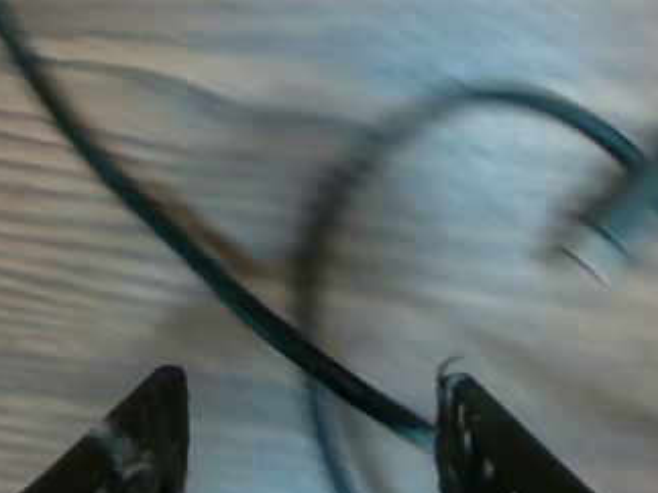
For alignment with the plug at column 624, row 221, what lateral step should the arm take? 0.069 m to the right
Robot self-check: advance 0.1 m in gripper direction; still short of the plug at column 624, row 221? Yes or no? no
